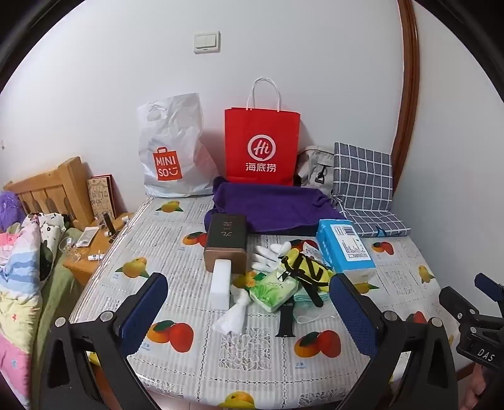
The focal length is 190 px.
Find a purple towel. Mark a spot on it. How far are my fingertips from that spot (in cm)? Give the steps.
Where the fingertips would meet: at (248, 269), depth: about 13.1 cm
Purple towel: at (272, 208), depth: about 56.8 cm
Ahead = object depth - fingertip depth = 56.8 - 13.1 = 43.7 cm
Right of the fingertips: about 6.9 cm
Down from the fingertips: about -6.6 cm
Straight-line distance = sqrt(ahead^2 + right^2 + down^2) = sqrt(43.7^2 + 6.9^2 + (-6.6)^2) = 44.7 cm
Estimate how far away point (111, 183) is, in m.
0.74
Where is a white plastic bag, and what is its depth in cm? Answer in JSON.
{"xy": [179, 167], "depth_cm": 51.5}
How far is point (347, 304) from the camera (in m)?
0.08
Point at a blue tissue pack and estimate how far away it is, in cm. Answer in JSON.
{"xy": [342, 248], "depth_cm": 36.5}
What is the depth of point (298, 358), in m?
0.24
